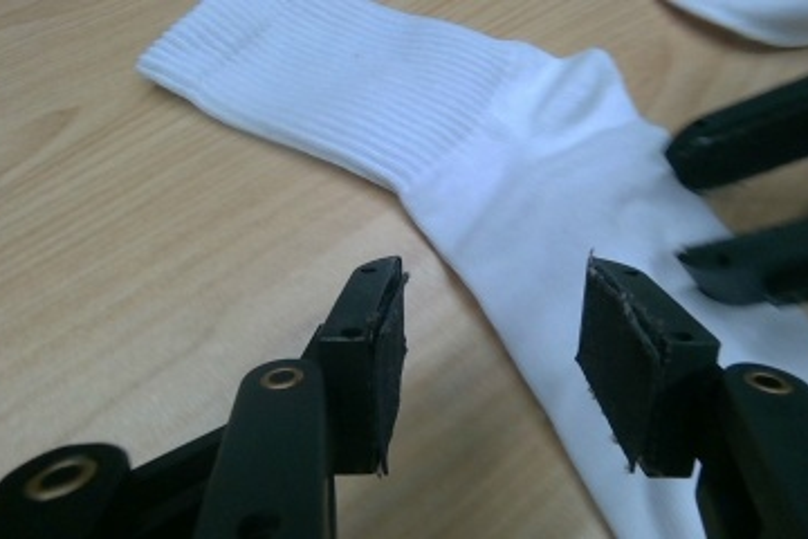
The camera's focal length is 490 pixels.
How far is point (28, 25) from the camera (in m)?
0.171
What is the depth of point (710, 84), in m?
0.174
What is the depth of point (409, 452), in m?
0.114
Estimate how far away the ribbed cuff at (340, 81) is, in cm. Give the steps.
Physical size: about 10.7 cm
Opposite edges: (169, 30), (479, 123)
Size in the image = sqrt((479 - 169)^2 + (123 - 30)^2) = 324 px
Distance from the camera = focal length * physical size / size in the image = 490 * 10.7 / 324 = 16.2 cm
